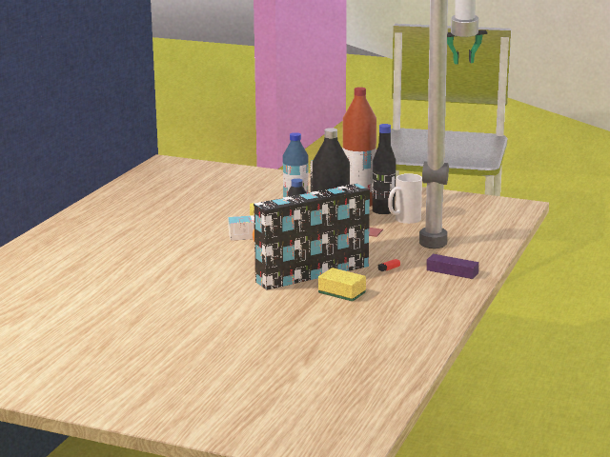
1. Can you tell how far point column 316, row 250 is from the camera?
Looks like 2.83 m.
2. Calculate the distance from the block located at column 453, row 266 to the bottle located at column 360, row 140.
approx 0.52 m
3. Estimate depth: the box located at column 311, row 235.
It's roughly 2.81 m from the lens.
4. At what distance from the camera does the block located at column 453, row 266 appear?
Close to 2.86 m.
5. I want the one farther from the camera, point column 365, row 288 or the bottle located at column 360, row 140.
the bottle located at column 360, row 140
